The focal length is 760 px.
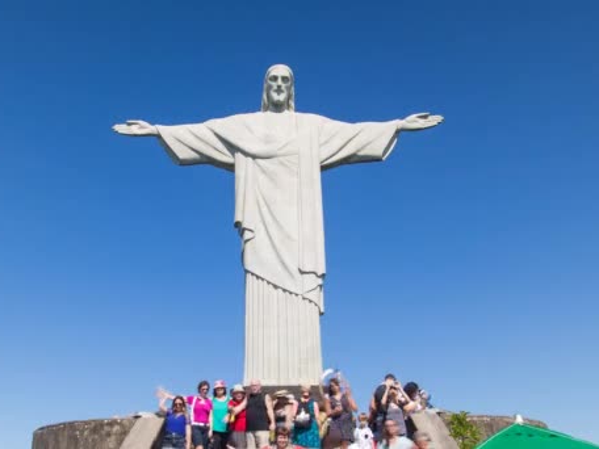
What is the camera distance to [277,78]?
53.0 feet

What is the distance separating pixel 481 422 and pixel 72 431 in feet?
20.9

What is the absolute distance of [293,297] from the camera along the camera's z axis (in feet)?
48.2

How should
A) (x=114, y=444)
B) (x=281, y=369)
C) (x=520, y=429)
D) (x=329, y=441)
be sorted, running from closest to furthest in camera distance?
1. (x=520, y=429)
2. (x=329, y=441)
3. (x=114, y=444)
4. (x=281, y=369)

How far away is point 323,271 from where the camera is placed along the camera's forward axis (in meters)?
15.0

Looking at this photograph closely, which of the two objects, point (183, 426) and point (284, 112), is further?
point (284, 112)

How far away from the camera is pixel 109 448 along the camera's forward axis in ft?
37.4

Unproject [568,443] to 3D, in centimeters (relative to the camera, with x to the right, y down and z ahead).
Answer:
(186, 151, 530)

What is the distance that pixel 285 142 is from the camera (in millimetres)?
15701

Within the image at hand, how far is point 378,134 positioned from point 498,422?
6.60 metres

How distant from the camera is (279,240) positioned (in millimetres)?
15002

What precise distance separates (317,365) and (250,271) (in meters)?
2.26

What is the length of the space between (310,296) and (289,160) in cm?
288

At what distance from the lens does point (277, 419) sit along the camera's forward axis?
10754mm

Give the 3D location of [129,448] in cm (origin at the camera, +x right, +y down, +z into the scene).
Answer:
(-238, 313, 1052)

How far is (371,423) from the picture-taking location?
1090 centimetres

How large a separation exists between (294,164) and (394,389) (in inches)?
240

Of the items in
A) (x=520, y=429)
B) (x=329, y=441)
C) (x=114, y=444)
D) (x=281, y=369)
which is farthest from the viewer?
(x=281, y=369)

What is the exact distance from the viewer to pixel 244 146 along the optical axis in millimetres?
15669

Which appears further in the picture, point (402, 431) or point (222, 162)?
point (222, 162)

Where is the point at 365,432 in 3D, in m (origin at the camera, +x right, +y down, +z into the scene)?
(0.88, 2.77, 10.12)

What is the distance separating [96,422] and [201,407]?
1930 millimetres

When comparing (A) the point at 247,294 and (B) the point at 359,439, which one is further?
(A) the point at 247,294
